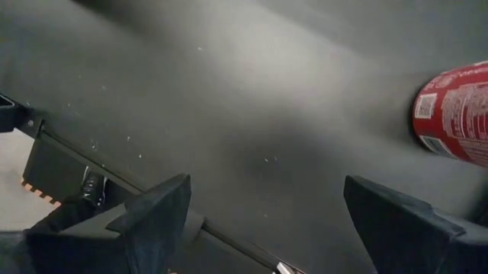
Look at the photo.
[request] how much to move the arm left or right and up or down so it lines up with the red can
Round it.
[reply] right 11 centimeters, up 3 centimeters
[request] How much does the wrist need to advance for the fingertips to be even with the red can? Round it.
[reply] 5 centimeters
